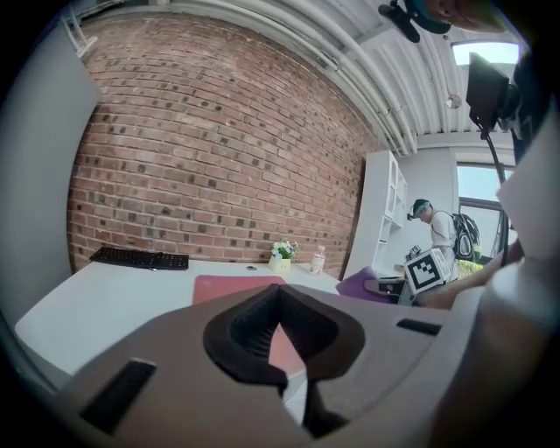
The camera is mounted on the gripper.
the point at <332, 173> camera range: 1.038 m
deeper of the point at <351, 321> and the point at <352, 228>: the point at <352, 228>
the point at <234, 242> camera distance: 0.714 m
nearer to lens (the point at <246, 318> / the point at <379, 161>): the point at <246, 318>
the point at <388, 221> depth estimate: 1.147 m
